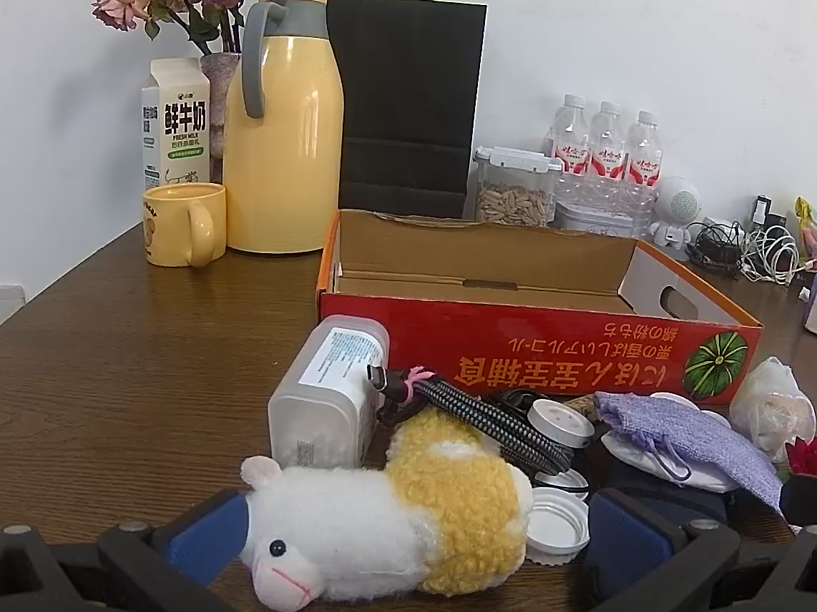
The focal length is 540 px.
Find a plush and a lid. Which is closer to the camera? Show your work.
Plush: pixel (441, 521), depth: about 18.7 cm
Lid: pixel (544, 412), depth: about 30.0 cm
Depths: 18.7 < 30.0
Closer to the camera: plush
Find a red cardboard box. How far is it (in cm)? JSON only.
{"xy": [556, 312], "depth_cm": 32.4}
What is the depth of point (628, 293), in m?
0.56
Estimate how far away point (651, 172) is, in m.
0.75
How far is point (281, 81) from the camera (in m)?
0.50
